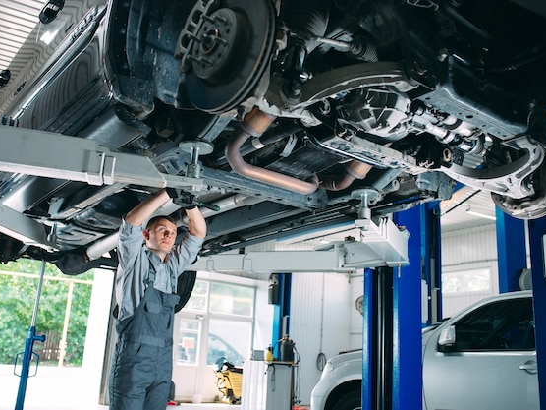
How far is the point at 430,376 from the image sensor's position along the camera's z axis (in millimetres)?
3921

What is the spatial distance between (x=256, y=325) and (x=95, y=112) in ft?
38.2

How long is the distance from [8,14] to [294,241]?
385 inches

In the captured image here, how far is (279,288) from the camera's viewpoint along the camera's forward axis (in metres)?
8.16

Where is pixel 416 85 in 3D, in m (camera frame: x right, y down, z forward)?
(0.45, -0.38, 1.63)

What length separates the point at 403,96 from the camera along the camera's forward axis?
1783 millimetres

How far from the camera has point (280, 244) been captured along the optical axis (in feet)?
45.9

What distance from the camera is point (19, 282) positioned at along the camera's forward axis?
15363 millimetres

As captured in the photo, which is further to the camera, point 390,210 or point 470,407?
point 470,407

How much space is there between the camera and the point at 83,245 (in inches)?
182

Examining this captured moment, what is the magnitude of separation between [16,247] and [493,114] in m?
4.35

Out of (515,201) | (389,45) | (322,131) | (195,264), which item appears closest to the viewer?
(389,45)

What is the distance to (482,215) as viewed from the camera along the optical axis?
462 inches

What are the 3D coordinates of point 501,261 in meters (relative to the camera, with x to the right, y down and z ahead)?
(2.42, 0.59, 5.44)

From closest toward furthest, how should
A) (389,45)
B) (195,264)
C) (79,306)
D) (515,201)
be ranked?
(389,45)
(515,201)
(195,264)
(79,306)

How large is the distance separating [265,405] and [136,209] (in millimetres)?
4975

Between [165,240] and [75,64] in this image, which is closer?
[75,64]

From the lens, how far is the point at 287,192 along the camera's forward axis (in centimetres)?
285

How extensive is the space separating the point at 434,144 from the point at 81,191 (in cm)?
210

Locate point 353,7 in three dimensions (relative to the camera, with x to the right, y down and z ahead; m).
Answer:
(0.25, -0.63, 1.63)

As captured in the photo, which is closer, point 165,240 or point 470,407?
point 165,240

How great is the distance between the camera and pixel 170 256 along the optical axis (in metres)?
3.04

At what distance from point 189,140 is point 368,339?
212 cm
